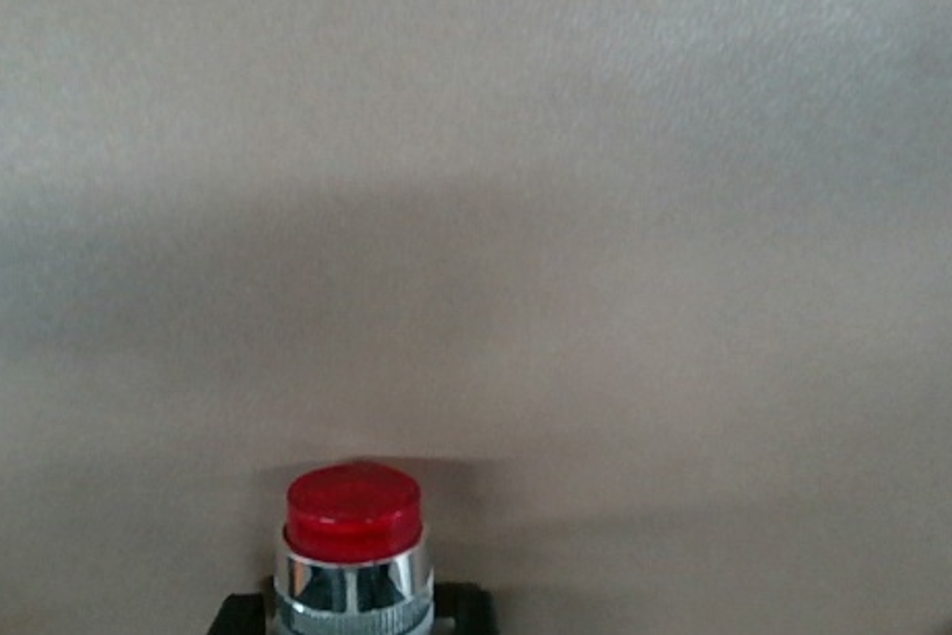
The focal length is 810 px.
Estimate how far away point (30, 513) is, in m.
0.157
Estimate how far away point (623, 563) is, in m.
0.154
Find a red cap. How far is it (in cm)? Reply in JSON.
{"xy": [353, 513], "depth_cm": 13.3}
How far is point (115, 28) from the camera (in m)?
0.134
